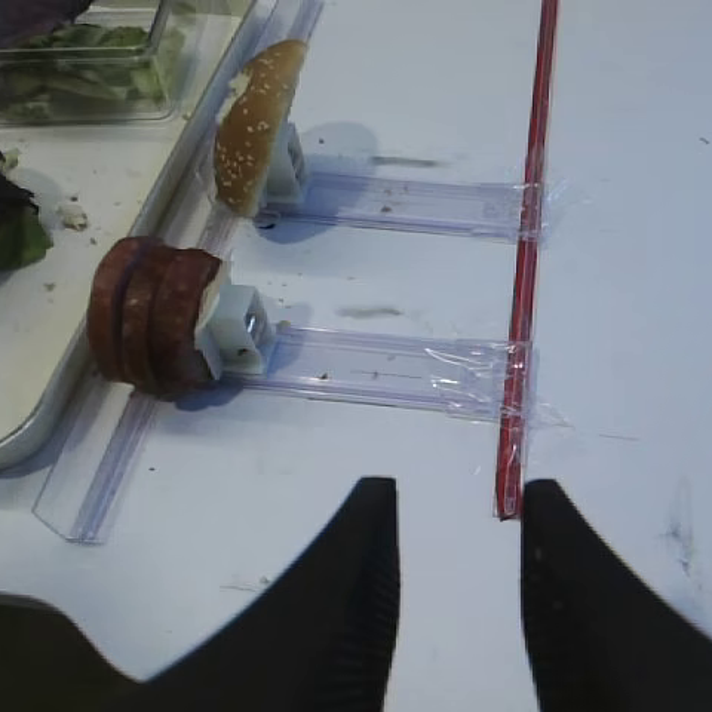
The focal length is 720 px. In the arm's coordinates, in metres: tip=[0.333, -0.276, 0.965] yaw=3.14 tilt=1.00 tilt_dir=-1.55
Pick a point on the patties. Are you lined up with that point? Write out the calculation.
Patties: at (150, 315)
Going straight down, the gripper lands at: (474, 705)
Offset right in the image ~ -0.126 m
Offset up in the image ~ 0.131 m
Image right, in the arm's axes = (cos(yaw), sin(yaw)) = (cos(3.14), sin(3.14)) = (-1.000, 0.002)
Image up, in the arm's axes = (-sin(yaw), cos(yaw)) = (-0.002, -1.000)
Move = offset right * image right + offset up * image up = -0.126 * (-1.000, 0.002) + 0.131 * (-0.002, -1.000) = (0.126, -0.131) m
New position = tip + move = (0.333, -0.276) + (0.126, -0.131) = (0.459, -0.407) m
Distance to move = sqrt(0.126**2 + (-0.131)**2) = 0.182 m
Lined up (within 0.02 m)? 0.182 >= 0.02, so no
